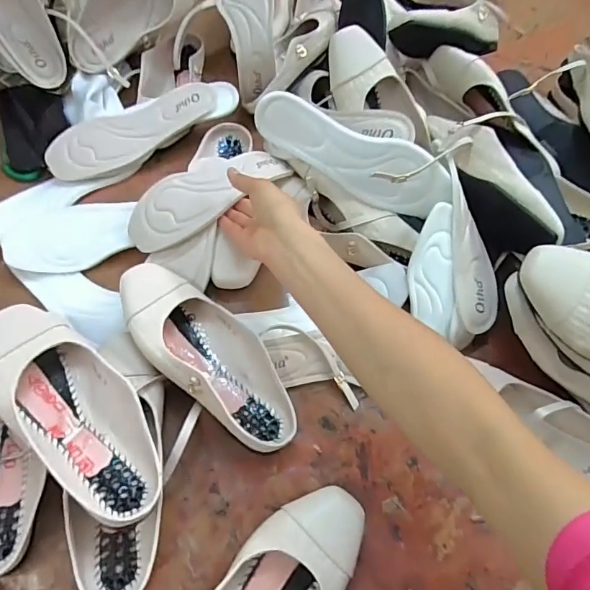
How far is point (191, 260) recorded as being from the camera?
491 millimetres

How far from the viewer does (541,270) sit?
398mm

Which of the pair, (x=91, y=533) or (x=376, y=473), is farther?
(x=376, y=473)

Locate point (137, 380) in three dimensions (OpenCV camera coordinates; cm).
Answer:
(-15.1, 8.1, 42.5)

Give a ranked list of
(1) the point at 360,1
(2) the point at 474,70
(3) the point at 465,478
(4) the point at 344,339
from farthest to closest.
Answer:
(1) the point at 360,1 > (2) the point at 474,70 > (4) the point at 344,339 > (3) the point at 465,478

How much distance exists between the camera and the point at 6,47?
58.9cm

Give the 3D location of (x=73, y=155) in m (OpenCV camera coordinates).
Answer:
(-0.277, -0.175, 0.557)

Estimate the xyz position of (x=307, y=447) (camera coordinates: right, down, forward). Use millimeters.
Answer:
(12, 151, 441)

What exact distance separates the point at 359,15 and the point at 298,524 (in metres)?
0.644

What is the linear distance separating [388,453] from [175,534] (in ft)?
0.700

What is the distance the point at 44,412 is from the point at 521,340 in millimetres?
463

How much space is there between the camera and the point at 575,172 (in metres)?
0.598

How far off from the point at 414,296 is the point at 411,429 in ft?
0.558

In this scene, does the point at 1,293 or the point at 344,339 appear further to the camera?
the point at 1,293

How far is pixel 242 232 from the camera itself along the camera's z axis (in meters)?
0.486

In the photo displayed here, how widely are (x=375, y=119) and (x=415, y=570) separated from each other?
0.449 metres

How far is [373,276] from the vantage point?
497 mm

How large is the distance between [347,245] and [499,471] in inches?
11.38

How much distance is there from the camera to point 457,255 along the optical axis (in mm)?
471

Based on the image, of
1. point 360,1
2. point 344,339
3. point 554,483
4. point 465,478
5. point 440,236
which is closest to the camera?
point 554,483

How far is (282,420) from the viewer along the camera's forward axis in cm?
43.7

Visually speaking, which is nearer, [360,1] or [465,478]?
[465,478]

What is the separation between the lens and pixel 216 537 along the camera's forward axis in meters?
0.403
